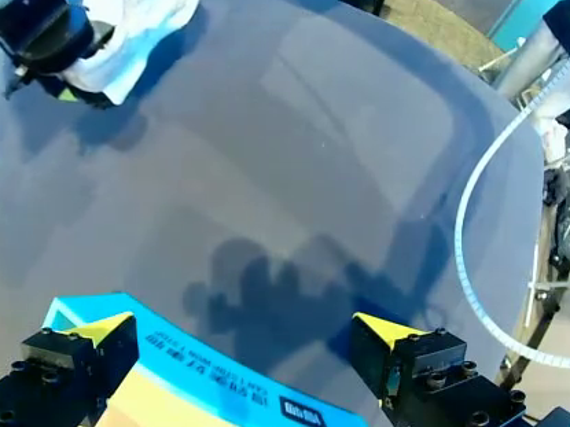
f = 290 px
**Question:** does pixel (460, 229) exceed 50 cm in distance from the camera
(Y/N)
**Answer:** N.

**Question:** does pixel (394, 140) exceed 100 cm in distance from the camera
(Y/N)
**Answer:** N.

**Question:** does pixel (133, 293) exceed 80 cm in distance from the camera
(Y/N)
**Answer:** N.

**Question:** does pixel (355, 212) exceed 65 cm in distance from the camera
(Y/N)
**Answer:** N.

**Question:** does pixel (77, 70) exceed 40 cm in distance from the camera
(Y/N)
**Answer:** N.

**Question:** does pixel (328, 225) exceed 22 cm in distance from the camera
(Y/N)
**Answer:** Y.

